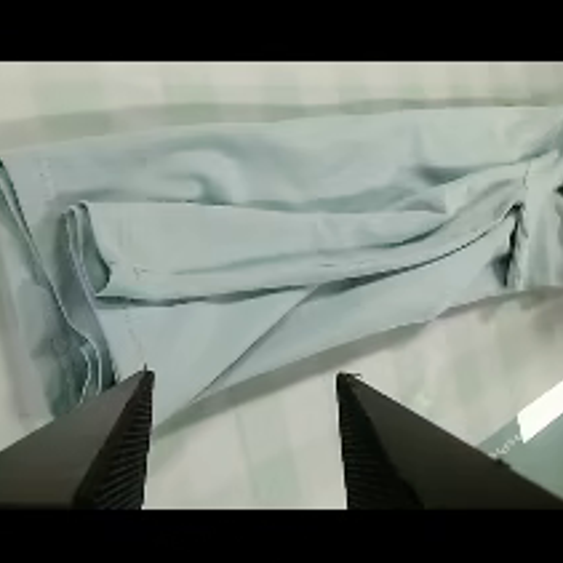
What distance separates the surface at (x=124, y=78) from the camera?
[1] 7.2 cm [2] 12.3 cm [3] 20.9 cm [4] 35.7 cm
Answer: 4
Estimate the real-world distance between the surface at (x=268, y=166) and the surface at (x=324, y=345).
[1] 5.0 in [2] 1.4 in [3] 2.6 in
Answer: 1
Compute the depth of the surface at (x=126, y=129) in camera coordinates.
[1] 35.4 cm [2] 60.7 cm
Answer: 1
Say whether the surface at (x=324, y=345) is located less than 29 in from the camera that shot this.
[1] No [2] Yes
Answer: 2
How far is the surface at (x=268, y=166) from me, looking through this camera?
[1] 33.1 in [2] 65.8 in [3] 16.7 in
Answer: 3
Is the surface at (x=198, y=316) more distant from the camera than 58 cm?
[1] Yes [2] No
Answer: 2
